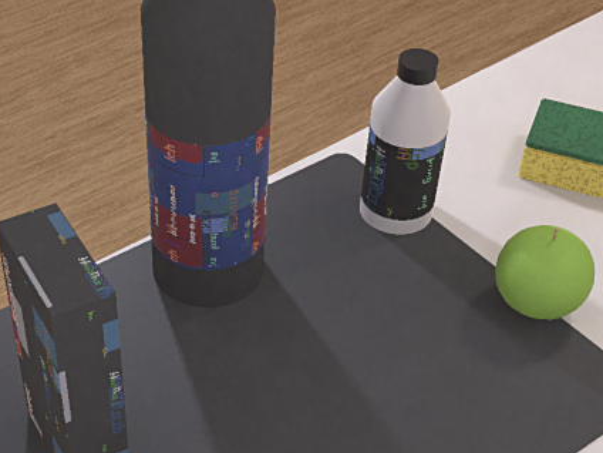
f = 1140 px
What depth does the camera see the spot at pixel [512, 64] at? ~44.7 inches
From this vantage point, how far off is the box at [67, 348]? ~24.8 inches
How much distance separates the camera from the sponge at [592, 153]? ~38.2 inches
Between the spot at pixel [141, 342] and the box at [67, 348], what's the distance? ~8.0 inches
